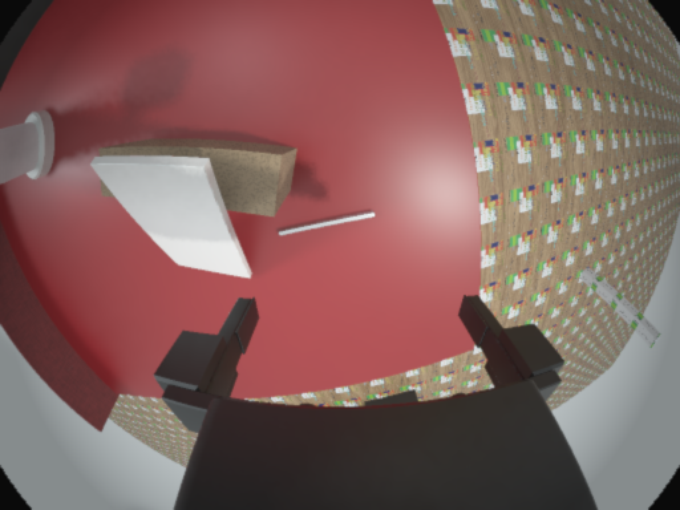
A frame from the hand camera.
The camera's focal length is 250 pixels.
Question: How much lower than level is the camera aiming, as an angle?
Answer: about 62°

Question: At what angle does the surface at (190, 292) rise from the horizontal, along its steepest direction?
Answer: about 0°

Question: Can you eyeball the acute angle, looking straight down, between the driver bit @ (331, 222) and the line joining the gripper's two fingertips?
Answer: about 11°

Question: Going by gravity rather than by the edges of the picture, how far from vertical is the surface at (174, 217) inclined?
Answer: about 51°

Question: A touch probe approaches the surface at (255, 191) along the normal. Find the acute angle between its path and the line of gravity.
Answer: about 0°

